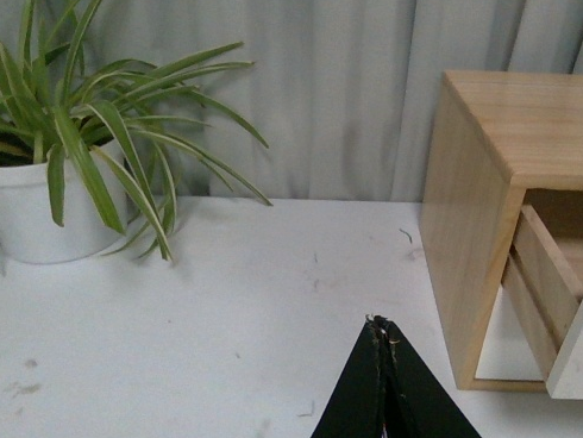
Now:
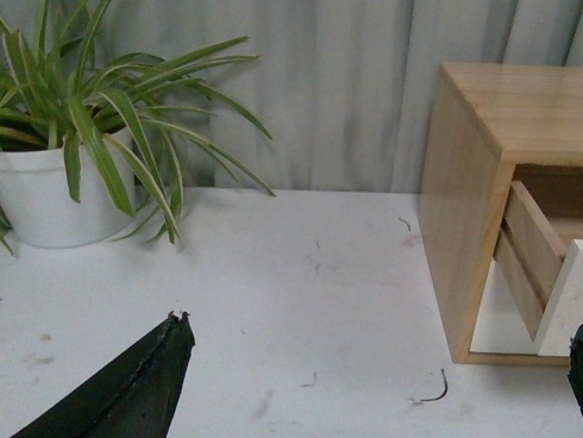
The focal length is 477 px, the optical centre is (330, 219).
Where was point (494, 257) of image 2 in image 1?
[502, 283]
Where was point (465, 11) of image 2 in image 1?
[469, 16]
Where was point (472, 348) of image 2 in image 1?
[478, 374]
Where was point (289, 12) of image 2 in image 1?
[286, 17]
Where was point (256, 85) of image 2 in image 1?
[251, 92]
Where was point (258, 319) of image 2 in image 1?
[254, 341]
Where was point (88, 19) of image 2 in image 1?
[76, 24]
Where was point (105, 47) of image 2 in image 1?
[94, 52]
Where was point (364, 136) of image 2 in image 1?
[364, 144]
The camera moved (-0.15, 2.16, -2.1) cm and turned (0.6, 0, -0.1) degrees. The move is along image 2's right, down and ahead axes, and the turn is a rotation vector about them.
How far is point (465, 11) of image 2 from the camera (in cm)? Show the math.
Same point in image 1: (469, 16)
Lens distortion: small
Corrected for the turn = (469, 16) rotated by (-0.6, 0, 0.1) degrees = (469, 22)
Disparity in y = 22 - 11 = 11 px
Pixels from centre = 22 - 219 = -197 px
Depth = (focal length · move down - pixels from centre · move ahead) / disparity = (477 · 2.16 - (-197) · (-2.1)) / 11 = (1030.32 - 413.7) / 11 = 616.62 / 11 = 56.1 cm
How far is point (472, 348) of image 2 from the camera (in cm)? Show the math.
Same point in image 1: (478, 374)
Lens distortion: small
Corrected for the turn = (478, 374) rotated by (-0.6, 0, 0.1) degrees = (478, 380)
Disparity in y = 380 - 348 = 32 px
Pixels from centre = 380 - 219 = 161 px
Depth = (focal length · move down - pixels from centre · move ahead) / disparity = (477 · 2.16 - 161 · (-2.1)) / 32 = (1030.32 - (-338.1)) / 32 = 1368.42 / 32 = 42.8 cm
